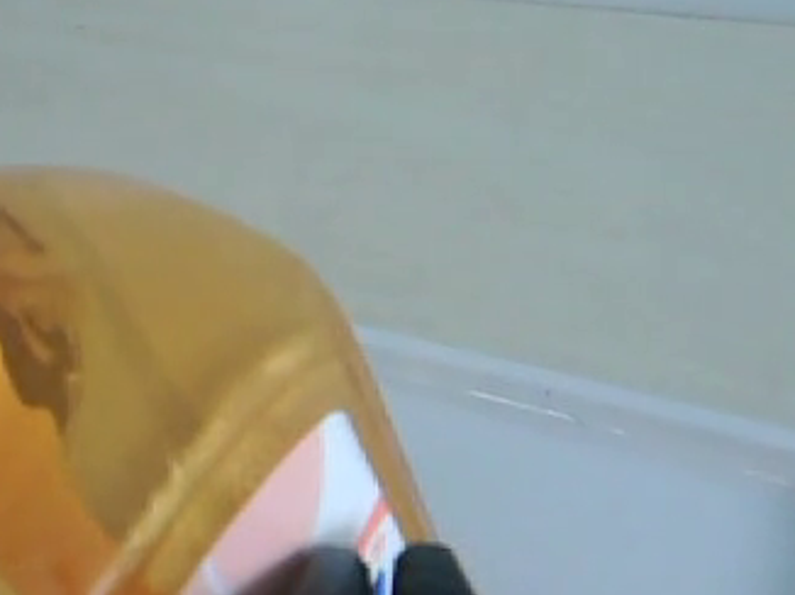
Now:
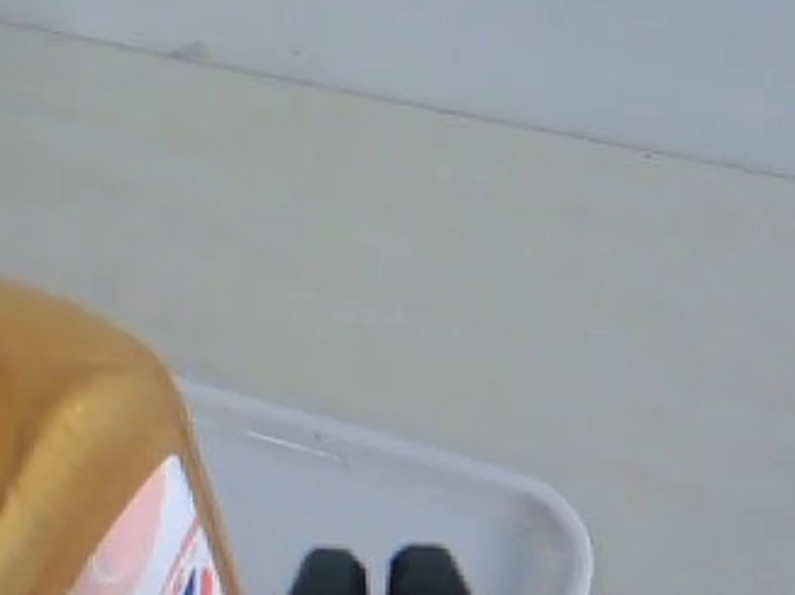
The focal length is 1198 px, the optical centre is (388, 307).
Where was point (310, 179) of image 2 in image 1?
[528, 105]
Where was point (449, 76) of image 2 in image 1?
out of view
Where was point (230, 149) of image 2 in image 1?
[437, 81]
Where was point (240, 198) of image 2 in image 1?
[449, 133]
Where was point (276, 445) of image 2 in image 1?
[502, 405]
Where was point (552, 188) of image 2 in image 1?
out of view
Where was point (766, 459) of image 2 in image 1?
out of view
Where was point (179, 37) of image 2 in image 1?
out of view
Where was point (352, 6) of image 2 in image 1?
out of view
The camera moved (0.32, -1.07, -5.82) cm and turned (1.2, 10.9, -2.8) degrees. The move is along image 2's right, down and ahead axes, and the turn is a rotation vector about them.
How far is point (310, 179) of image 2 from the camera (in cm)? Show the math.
Same point in image 1: (528, 105)
Lens distortion: small
With the camera's turn undone = (528, 105) rotated by (-1.2, -10.9, 2.8) degrees = (308, 133)
Parallax in y = 133 - 179 = -46 px
Pixels from centre = 133 - 307 = -174 px
Depth = (focal length * move down - pixels from centre * move ahead) / parallax = (1198 * (-1.07) - (-174) * (-5.82)) / (-46) = (-1281.86 - 1012.68) / (-46) = -2294.54 / (-46) = 49.9 cm
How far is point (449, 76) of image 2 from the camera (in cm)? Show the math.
Same point in image 1: out of view, so can't triangulate
Depth ≈ 51.6 cm
